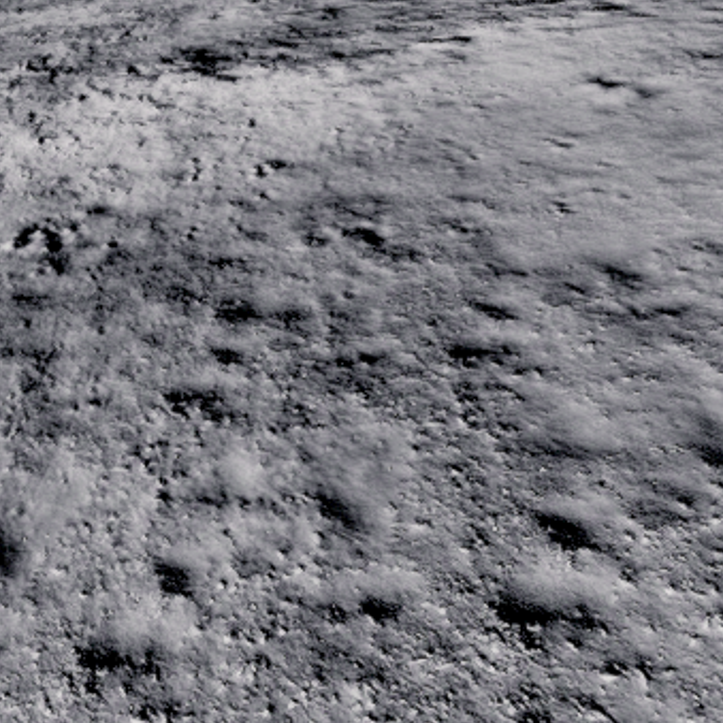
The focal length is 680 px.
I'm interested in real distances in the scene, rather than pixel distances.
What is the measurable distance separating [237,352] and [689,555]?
679cm

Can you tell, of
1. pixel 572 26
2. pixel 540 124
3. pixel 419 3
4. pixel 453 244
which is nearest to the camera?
pixel 453 244

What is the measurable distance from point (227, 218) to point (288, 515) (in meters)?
8.92

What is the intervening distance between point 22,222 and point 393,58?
502 inches

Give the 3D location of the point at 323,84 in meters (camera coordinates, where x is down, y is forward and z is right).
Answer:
(-8.57, 22.06, -1.22)

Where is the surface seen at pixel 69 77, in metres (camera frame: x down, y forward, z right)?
(-12.36, 30.92, -12.90)

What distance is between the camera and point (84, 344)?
1160 cm

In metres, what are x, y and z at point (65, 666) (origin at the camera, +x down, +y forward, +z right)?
(3.02, 6.47, -2.93)

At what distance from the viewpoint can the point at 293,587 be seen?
6.76 meters

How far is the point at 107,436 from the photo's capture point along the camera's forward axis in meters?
9.38

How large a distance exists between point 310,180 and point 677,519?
37.7 ft

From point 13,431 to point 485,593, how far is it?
24.0ft

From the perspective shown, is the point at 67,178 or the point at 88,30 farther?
the point at 88,30

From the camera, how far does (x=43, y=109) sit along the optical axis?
26835mm

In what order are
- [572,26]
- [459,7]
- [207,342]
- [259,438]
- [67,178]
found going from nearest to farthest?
1. [259,438]
2. [207,342]
3. [67,178]
4. [572,26]
5. [459,7]

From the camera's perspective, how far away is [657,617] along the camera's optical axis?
5.82 metres

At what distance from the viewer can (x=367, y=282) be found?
11.5 meters

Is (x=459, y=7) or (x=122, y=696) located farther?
(x=459, y=7)

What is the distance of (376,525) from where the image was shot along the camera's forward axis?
722 centimetres

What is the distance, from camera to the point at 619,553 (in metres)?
6.41

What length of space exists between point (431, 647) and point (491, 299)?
577 cm

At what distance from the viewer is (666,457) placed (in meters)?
7.28

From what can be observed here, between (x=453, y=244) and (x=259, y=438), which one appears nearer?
(x=259, y=438)
